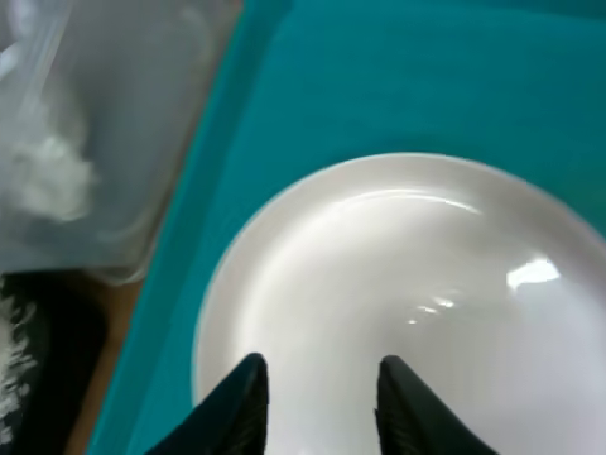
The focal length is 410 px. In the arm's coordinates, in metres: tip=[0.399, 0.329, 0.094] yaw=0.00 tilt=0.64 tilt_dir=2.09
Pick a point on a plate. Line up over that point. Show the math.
Plate: at (413, 258)
Spot straight below the gripper: (393, 327)
Offset right in the picture ~ 0.009 m
Offset up in the picture ~ 0.030 m
Picture right, in the arm's axes = (cos(yaw), sin(yaw)) = (cos(0.00), sin(0.00)) = (1.000, 0.000)
Picture up, in the arm's axes = (-sin(yaw), cos(yaw)) = (0.000, 1.000)
Move = offset right * picture right + offset up * picture up = 0.009 * (1.000, 0.000) + 0.030 * (0.000, 1.000) = (0.009, 0.030) m
Target = tip + move = (0.399, 0.329) + (0.009, 0.030) = (0.408, 0.359) m
Length of the move = sqrt(0.009**2 + 0.030**2) = 0.031 m
Lined up before the move (within 0.02 m)? 0.031 >= 0.02, so no
